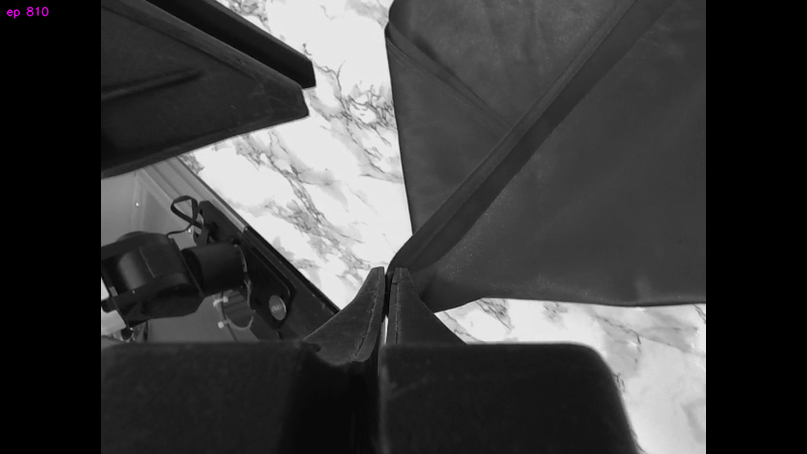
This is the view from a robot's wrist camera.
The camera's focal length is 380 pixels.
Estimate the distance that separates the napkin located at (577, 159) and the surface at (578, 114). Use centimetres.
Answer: ~2.8 centimetres
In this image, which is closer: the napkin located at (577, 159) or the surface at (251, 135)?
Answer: The napkin located at (577, 159)
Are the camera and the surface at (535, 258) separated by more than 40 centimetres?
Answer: No
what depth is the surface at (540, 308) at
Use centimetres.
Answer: ~27.4 centimetres
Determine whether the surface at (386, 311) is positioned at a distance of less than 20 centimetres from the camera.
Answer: Yes
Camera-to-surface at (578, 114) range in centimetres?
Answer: ~23.7 centimetres
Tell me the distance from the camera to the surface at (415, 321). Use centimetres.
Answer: ~9.2 centimetres
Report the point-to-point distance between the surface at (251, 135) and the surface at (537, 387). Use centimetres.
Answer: ~45.5 centimetres
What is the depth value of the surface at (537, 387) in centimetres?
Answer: ~3.1 centimetres
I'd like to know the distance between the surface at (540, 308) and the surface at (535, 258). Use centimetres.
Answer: ~4.1 centimetres
